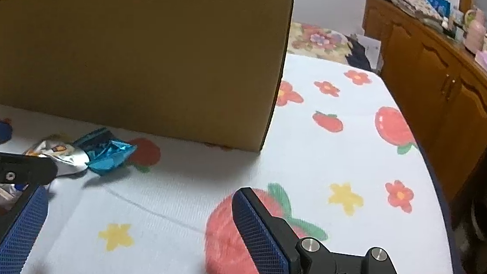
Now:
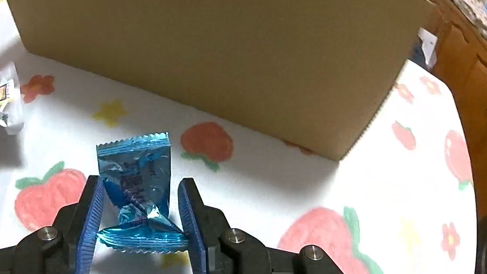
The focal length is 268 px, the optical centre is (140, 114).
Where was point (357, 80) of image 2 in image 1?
[246, 75]
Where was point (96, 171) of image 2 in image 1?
[50, 185]
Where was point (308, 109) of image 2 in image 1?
[215, 110]
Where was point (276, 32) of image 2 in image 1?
[171, 53]
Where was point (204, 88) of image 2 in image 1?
[130, 110]
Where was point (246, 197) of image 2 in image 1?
[175, 189]
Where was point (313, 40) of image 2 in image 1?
[200, 53]
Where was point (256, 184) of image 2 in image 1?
[182, 179]
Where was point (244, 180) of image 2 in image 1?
[171, 177]
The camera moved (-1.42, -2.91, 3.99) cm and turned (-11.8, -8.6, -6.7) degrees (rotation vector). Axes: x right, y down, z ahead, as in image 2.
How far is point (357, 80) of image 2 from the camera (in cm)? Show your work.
In image 1: (246, 75)
Lens distortion: too large to triangulate
Estimated depth: about 10.0 cm
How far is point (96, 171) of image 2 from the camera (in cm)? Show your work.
In image 1: (50, 185)
Lens distortion: too large to triangulate
Estimated depth: about 15.9 cm
